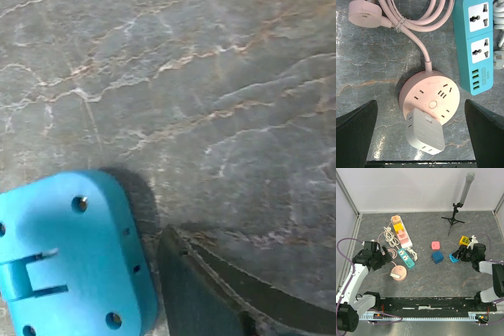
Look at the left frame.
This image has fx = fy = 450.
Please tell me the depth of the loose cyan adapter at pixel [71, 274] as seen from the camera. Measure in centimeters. Approximately 14.9 cm.
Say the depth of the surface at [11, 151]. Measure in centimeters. Roughly 18.2 cm.
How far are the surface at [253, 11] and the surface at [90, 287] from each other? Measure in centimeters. 10.2 cm or so.
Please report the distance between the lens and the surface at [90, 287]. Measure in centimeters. Maybe 14.6 cm.
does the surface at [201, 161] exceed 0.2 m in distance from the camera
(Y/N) N
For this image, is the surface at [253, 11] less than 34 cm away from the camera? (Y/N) Y
